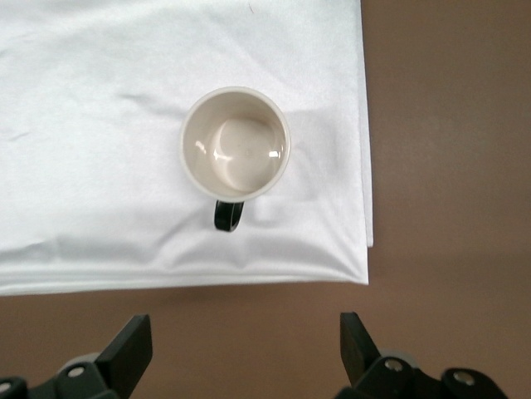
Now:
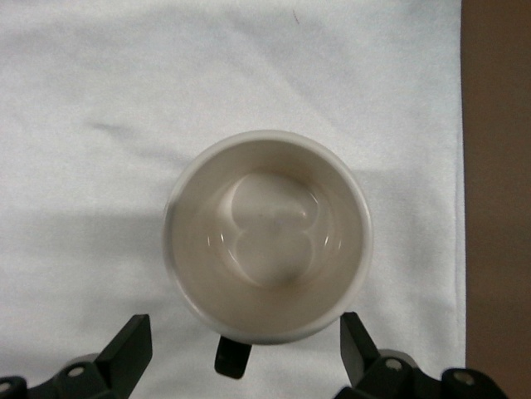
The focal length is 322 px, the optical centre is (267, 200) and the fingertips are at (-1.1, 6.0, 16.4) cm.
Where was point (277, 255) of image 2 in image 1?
[251, 170]
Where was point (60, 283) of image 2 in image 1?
[115, 201]
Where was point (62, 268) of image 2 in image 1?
[115, 191]
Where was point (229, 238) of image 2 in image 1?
[221, 162]
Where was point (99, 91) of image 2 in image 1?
[124, 72]
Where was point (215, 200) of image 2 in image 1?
[209, 138]
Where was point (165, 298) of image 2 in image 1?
[183, 205]
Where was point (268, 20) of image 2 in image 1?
[232, 12]
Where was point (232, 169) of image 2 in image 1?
[216, 116]
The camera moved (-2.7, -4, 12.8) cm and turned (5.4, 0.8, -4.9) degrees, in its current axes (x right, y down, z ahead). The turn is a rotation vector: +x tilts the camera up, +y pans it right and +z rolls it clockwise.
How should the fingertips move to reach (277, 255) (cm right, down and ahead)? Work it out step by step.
Match in image 1: (251, 170)
Lens distortion: small
Without the rotation = (251, 170) rotated by (-5.4, -0.8, 4.9) degrees = (248, 199)
Parallax in y = 199 - 255 = -56 px
Pixels from centre = 199 - 200 = -1 px
Depth = (focal length * move down - pixels from centre * move ahead) / parallax = (322 * (-4) - (-1) * 12.8) / (-56) = (-1288 - (-12.8)) / (-56) = -1275.2 / (-56) = 22.8 cm
Right of the camera = (x - centre x) * depth / focal length = (277 - 267) * 22.8 / 322 = 0.7 cm
Down from the camera = (y - centre y) * depth / focal length = (255 - 200) * 22.8 / 322 = 3.9 cm
Offset = (right, down, depth) - fingertips = (0.7, 3.9, 22.8) - (-1.1, 6.0, 16.4) = (1.8, -2.1, 6.4) cm
Between the fingers? no
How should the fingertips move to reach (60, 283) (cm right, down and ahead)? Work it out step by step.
Match in image 1: (115, 201)
Lens distortion: small
Without the rotation = (115, 201) rotated by (-5.4, -0.8, 4.9) degrees = (108, 218)
Parallax in y = 218 - 283 = -65 px
Pixels from centre = 218 - 200 = 18 px
Depth = (focal length * move down - pixels from centre * move ahead) / parallax = (322 * (-4) - 18 * 12.8) / (-65) = (-1288 - 230.4) / (-65) = -1518.4 / (-65) = 23.4 cm
Right of the camera ~ -15.2 cm
Down from the camera ~ 6.0 cm
Offset = (right, down, depth) - fingertips = (-15.2, 6.0, 23.4) - (-1.1, 6.0, 16.4) = (-14.1, 0.0, 7.0) cm
Between the fingers? no
